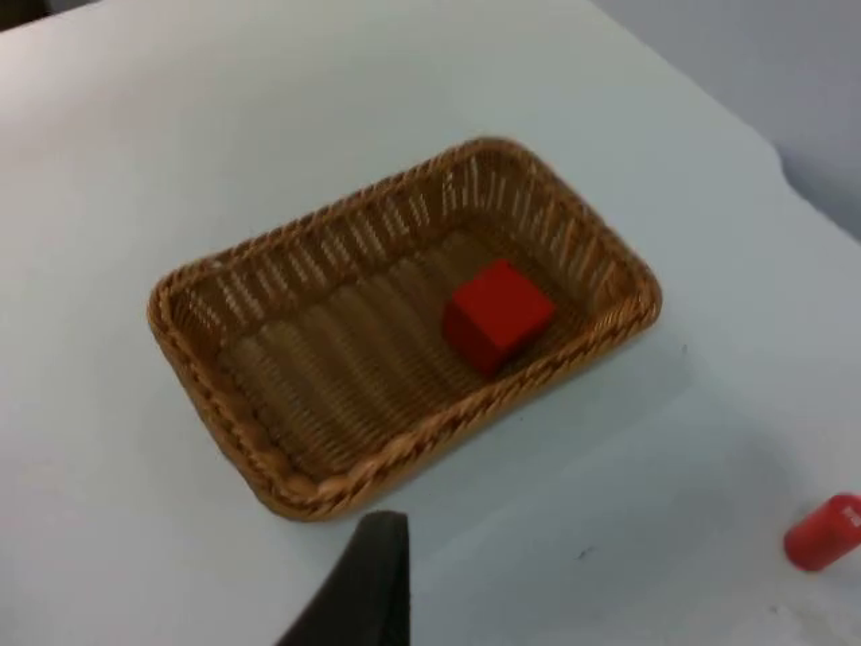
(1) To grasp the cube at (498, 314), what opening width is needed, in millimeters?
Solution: 67 millimeters
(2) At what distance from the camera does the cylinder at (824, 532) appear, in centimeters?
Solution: 46.7 centimeters
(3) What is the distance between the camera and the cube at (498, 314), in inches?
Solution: 20.2 inches
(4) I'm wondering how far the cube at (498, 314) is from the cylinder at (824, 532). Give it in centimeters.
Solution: 22.3 centimeters
